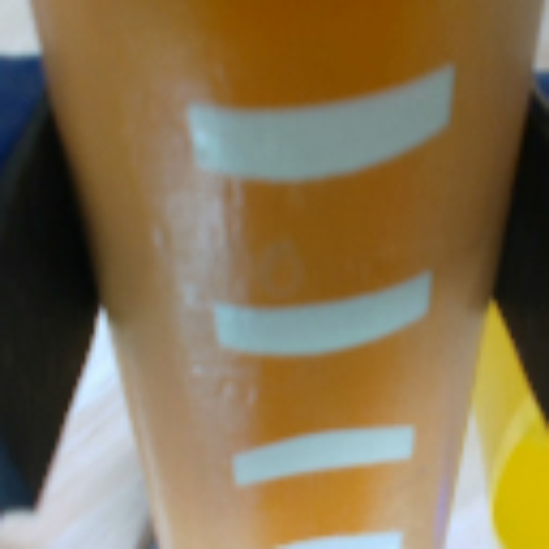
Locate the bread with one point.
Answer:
(302, 280)

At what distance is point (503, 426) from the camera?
16.7 centimetres

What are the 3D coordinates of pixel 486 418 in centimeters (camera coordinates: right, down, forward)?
(7.2, 3.7, 18.1)

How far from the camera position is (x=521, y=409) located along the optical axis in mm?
158

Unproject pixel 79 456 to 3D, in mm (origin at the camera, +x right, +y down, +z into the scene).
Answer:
(-73, 51, 198)

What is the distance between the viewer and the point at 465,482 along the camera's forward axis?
23.0 centimetres

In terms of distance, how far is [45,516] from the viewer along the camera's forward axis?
0.209m

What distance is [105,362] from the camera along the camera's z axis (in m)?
0.181

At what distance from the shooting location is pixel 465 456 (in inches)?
8.76

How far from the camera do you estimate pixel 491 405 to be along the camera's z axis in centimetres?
17.9

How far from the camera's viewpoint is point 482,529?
24.8 cm
